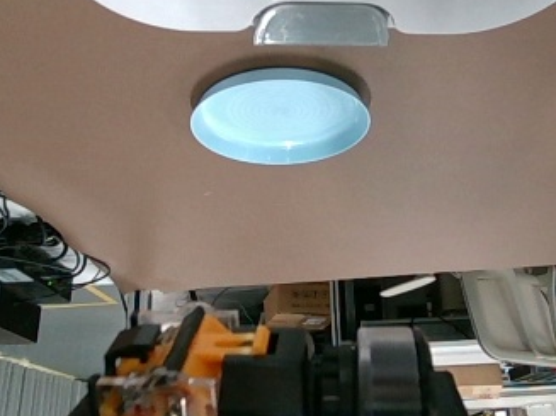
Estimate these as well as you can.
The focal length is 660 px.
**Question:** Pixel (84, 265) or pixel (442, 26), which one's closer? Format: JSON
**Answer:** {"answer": "pixel (442, 26)"}

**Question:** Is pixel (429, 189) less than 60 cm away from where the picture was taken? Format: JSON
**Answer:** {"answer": false}

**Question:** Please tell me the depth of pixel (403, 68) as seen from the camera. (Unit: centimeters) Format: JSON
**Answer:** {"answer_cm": 60.5}

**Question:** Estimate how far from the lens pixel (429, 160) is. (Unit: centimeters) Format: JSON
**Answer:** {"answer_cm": 79.1}

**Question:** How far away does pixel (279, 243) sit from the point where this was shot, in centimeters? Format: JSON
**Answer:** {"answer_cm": 107.4}

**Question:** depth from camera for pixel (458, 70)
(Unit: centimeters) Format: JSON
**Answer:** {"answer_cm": 60.9}

